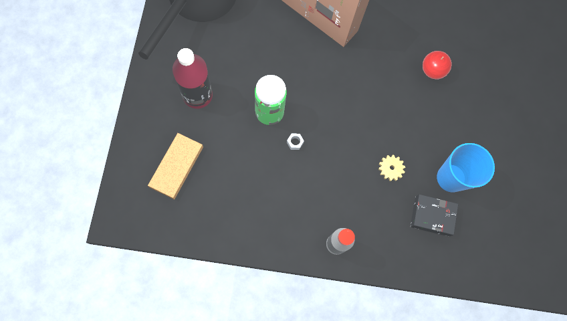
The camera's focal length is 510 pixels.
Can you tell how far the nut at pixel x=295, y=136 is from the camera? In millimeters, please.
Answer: Roughly 1110 mm
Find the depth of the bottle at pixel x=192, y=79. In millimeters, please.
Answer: Roughly 994 mm
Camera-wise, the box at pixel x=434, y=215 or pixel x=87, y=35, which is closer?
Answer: The box at pixel x=434, y=215
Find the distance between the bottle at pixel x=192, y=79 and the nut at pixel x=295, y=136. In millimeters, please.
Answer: Roughly 258 mm
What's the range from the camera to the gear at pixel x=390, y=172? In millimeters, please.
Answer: Roughly 1103 mm
